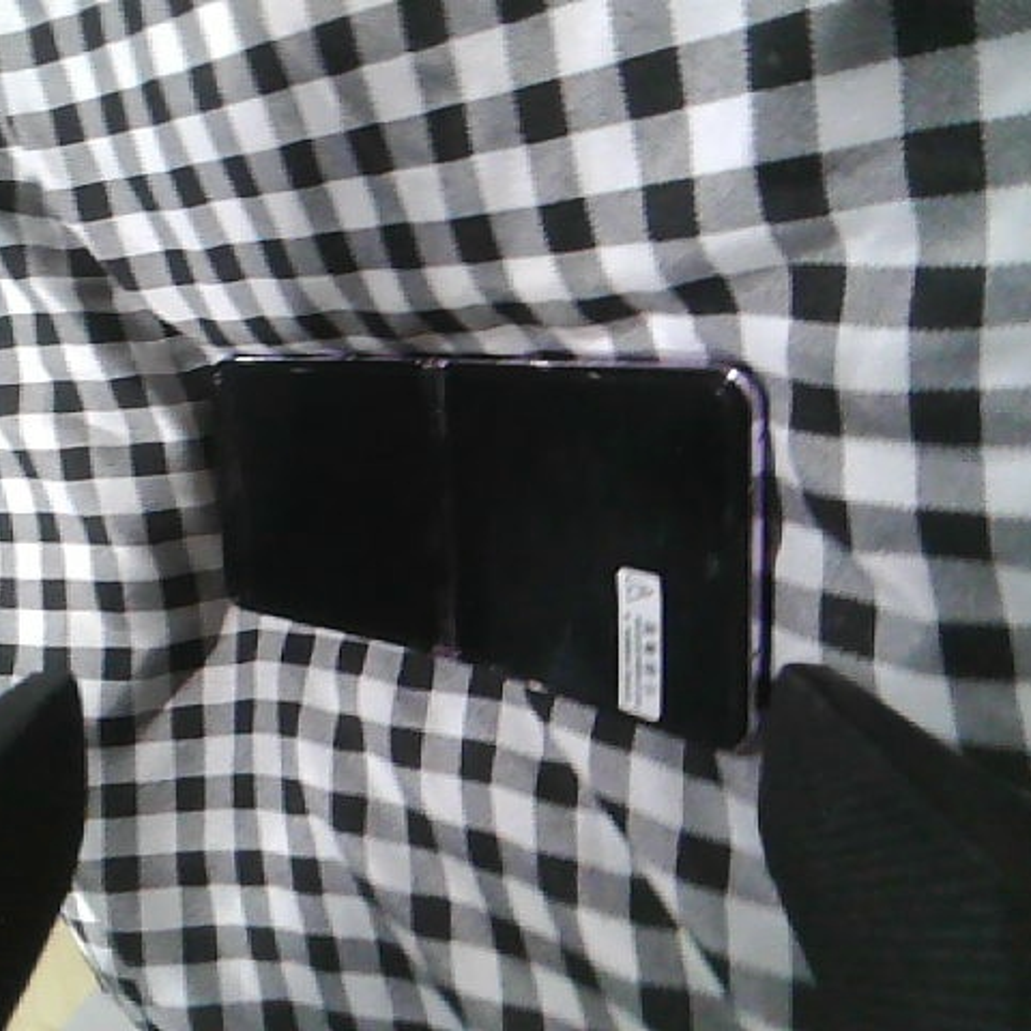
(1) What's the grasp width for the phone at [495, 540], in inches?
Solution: Probably around 2.9 in.
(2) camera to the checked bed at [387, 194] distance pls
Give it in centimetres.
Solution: 22.1 cm.
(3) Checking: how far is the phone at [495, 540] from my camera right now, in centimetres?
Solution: I'd estimate 25.1 cm.
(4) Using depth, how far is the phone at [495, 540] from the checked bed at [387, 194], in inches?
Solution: Somewhere around 3.3 in.
